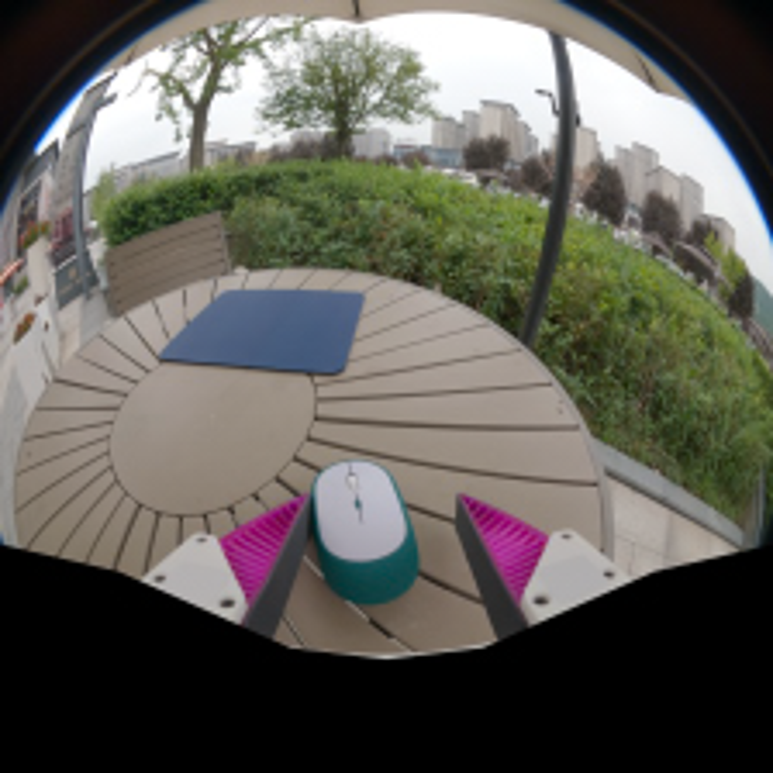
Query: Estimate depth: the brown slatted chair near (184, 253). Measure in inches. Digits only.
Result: 30.5
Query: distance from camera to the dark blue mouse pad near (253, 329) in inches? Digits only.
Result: 14.5
